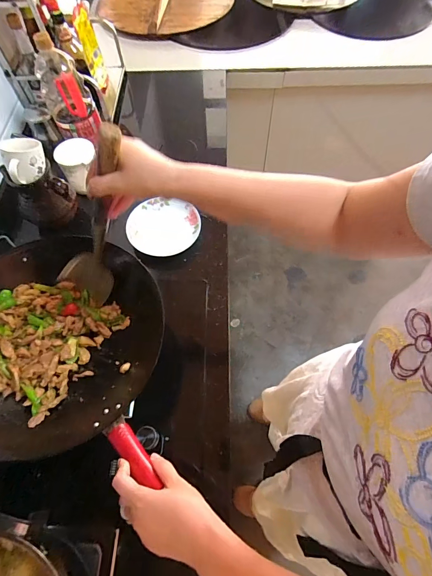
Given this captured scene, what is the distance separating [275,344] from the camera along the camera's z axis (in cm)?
151.7

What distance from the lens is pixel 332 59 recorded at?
115.5cm

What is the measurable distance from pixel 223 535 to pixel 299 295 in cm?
134.1

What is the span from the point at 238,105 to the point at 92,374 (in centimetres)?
116.1

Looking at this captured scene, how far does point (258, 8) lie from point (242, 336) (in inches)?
52.00

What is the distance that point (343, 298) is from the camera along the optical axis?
1595 mm

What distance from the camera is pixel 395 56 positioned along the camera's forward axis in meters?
1.198

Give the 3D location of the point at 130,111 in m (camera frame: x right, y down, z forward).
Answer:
(-0.328, -0.677, 1.271)

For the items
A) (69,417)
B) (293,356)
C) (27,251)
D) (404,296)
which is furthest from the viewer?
(293,356)

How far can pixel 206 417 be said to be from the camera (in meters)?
1.300

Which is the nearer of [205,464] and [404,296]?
[404,296]

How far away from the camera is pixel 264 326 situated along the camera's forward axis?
1.547 m

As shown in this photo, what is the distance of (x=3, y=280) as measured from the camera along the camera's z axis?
2.013ft

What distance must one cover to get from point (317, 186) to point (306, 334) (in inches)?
48.54

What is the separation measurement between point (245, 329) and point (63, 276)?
3.326 feet

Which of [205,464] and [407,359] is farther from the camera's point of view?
[205,464]

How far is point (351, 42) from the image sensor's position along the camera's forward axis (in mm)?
1195

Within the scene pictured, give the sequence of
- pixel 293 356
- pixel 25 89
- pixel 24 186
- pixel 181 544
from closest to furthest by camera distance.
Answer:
pixel 181 544
pixel 24 186
pixel 25 89
pixel 293 356

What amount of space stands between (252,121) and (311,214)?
1208 millimetres

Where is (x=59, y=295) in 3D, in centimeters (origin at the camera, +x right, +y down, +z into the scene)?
(-29.2, 1.4, 61.8)

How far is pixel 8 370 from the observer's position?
1.822ft

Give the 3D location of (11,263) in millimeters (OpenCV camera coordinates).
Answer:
(-378, -45, 613)
